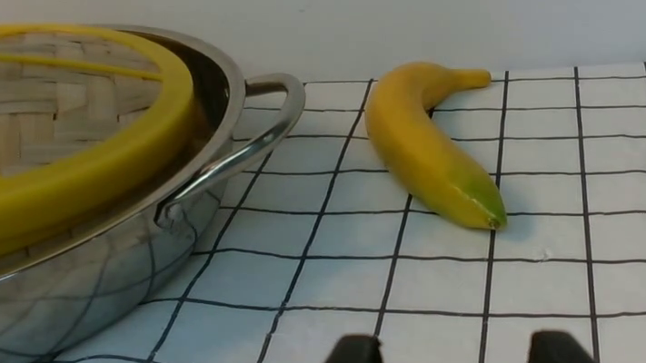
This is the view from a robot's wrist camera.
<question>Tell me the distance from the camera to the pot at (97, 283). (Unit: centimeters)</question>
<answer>around 35.3 centimeters</answer>
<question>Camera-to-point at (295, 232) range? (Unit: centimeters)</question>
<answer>around 42.1 centimeters</answer>
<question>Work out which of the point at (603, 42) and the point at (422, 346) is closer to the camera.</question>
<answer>the point at (422, 346)</answer>
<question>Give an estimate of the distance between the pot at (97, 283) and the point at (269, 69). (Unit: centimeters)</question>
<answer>around 27.3 centimeters</answer>
